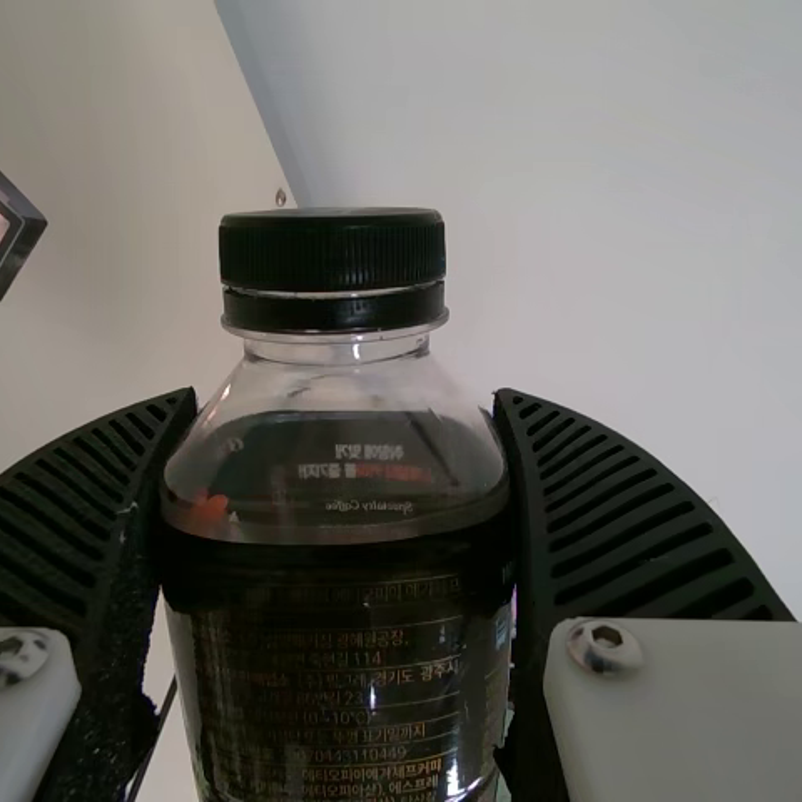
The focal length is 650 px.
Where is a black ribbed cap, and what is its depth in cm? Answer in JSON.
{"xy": [279, 251], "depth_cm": 9.7}
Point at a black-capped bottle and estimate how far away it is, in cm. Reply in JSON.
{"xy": [335, 552], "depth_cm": 8.9}
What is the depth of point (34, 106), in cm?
32.4
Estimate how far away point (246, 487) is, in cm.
9.5
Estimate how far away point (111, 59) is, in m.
0.367
